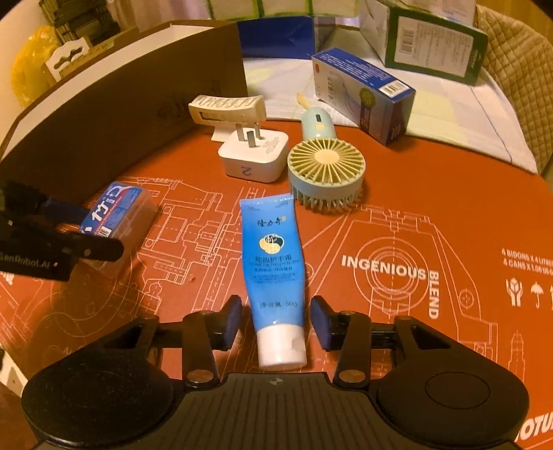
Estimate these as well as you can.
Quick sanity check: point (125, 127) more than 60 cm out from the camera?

No.

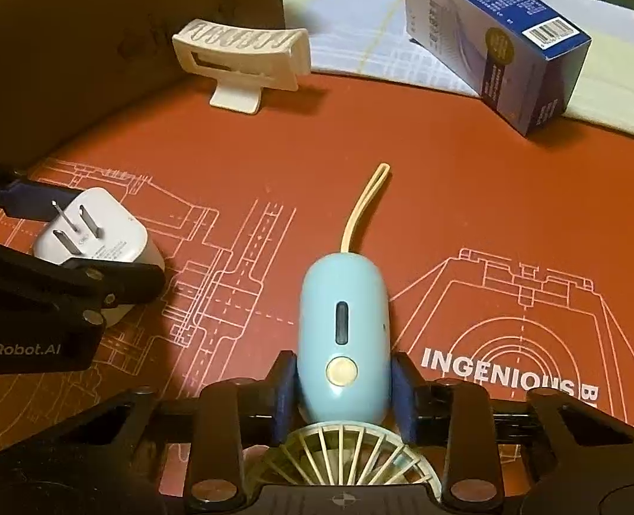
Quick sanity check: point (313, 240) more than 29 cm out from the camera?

No.

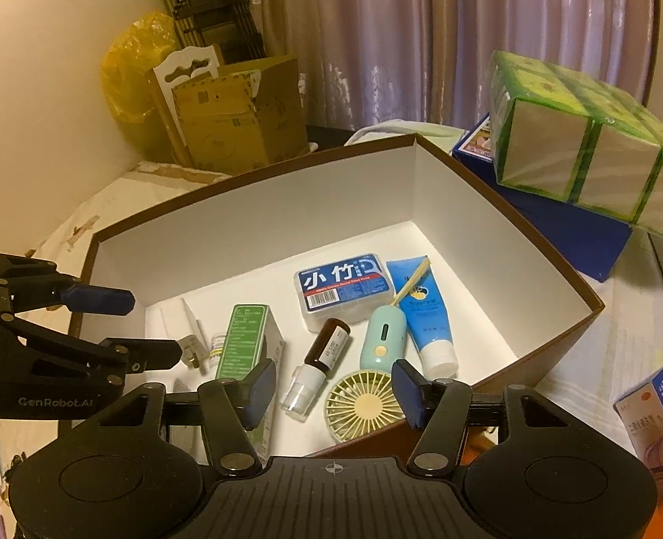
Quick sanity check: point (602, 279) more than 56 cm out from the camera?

No.

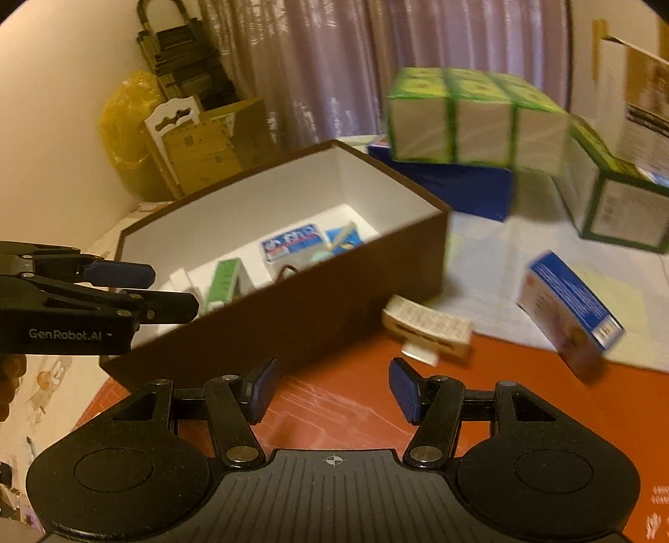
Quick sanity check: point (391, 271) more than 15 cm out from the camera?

Yes.

